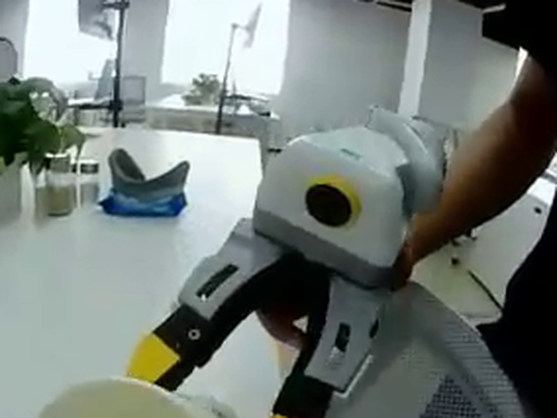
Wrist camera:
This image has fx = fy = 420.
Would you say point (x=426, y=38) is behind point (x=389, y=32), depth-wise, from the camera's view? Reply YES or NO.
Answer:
NO
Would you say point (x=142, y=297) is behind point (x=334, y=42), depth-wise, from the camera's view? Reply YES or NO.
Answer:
NO
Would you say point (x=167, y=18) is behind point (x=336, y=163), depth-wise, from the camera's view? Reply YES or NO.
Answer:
YES
